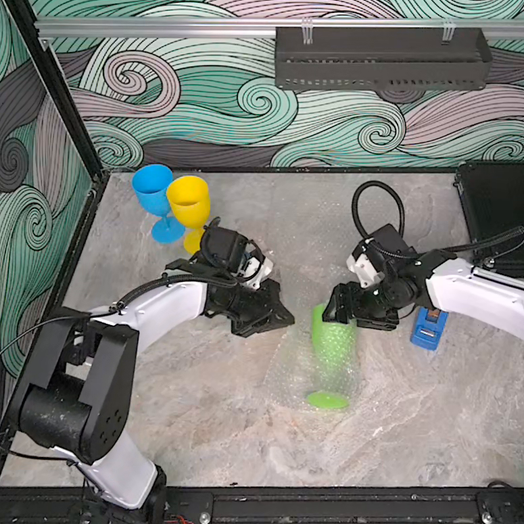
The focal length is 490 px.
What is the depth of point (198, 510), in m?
0.755
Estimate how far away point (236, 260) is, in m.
0.780
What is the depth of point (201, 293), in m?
0.654
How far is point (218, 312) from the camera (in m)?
0.745
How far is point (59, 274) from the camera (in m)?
1.100
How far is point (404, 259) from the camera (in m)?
0.750
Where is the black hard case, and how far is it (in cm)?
(519, 226), 63.2 cm
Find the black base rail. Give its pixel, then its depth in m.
(348, 508), 0.764 m
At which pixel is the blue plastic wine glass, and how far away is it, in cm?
(149, 181), 99.2 cm
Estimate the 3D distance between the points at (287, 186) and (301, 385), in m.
0.491
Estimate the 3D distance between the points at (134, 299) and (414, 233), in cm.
71.9
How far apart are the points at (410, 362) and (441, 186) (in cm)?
47.6
